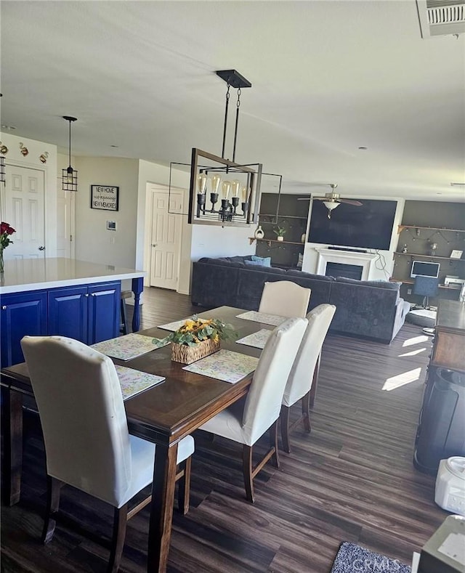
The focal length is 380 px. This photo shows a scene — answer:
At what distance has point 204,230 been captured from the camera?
778 cm

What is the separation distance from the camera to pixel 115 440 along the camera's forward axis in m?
1.43

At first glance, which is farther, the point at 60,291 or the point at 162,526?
the point at 60,291

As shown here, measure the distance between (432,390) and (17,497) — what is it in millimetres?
2568

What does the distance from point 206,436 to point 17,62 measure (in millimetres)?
2890

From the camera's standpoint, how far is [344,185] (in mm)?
7715

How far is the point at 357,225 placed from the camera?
29.9 feet

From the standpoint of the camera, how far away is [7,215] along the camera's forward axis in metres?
5.02

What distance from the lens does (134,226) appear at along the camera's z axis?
6.29m

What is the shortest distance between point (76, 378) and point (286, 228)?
9.22 m

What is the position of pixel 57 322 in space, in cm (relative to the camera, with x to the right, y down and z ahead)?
(-147, 30, 314)

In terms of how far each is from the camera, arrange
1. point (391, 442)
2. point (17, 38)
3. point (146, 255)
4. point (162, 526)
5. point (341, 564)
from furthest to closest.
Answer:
point (146, 255) > point (391, 442) > point (17, 38) > point (341, 564) > point (162, 526)

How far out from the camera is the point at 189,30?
1877mm

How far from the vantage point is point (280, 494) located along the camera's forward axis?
2.21 m

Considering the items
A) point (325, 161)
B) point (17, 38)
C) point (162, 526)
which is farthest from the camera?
point (325, 161)

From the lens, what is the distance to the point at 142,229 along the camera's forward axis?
251 inches

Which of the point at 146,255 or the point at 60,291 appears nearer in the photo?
the point at 60,291

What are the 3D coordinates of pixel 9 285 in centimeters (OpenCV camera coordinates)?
(-159, -1, 268)

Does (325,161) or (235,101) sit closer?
(235,101)

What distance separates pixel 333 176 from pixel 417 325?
2994 mm

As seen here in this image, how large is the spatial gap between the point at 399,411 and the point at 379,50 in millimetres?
2837

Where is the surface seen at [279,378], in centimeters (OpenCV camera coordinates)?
(26, 50, 205)

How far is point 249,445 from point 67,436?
3.11ft
